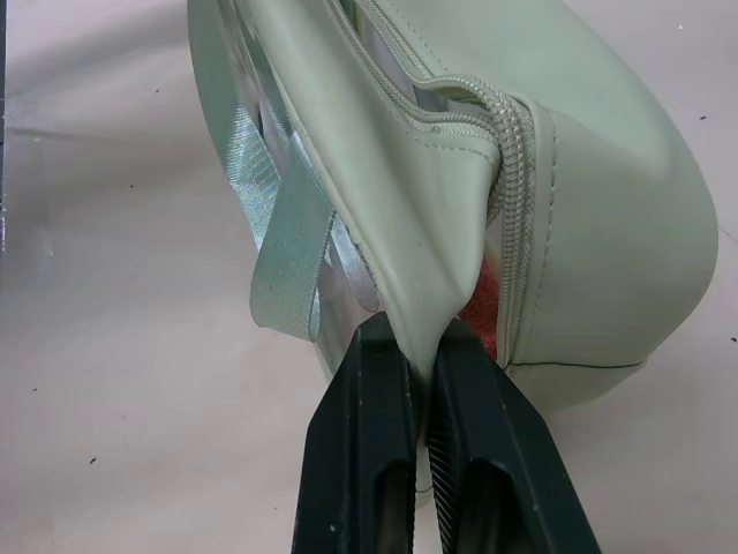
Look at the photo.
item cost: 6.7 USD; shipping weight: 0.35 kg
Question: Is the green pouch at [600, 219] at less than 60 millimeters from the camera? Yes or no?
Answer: no

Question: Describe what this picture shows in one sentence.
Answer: A dark two-jawed gripper pinches the edge of a pale green, partly unzipped pouch with a ribbon-like strap, above a whitish surface.

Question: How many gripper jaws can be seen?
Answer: Two jaws

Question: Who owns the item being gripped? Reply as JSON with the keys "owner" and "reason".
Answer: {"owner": null, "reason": "The photo can't show who owns it."}

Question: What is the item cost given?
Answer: 6.7 USD

